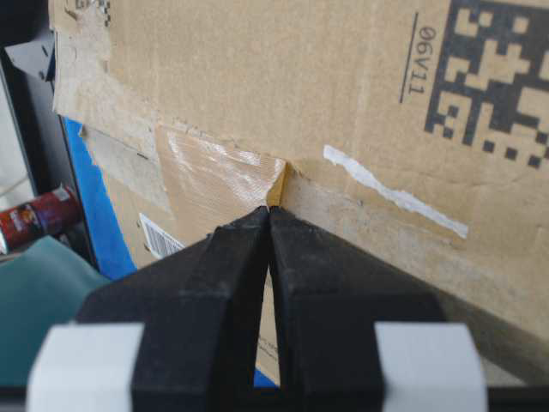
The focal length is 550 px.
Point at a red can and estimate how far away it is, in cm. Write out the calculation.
Location: (52, 212)
Edges: (28, 202), (43, 235)
Span in pixels = √((43 - 28)² + (235 - 202)²) = 36 px
Real span ≈ 4.8 cm
Distance = focal length · real span / span in pixels = 550 · 4.8 / 36 = 73.3 cm
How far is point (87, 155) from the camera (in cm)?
62.7
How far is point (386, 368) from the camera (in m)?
0.062
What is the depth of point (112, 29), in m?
0.215
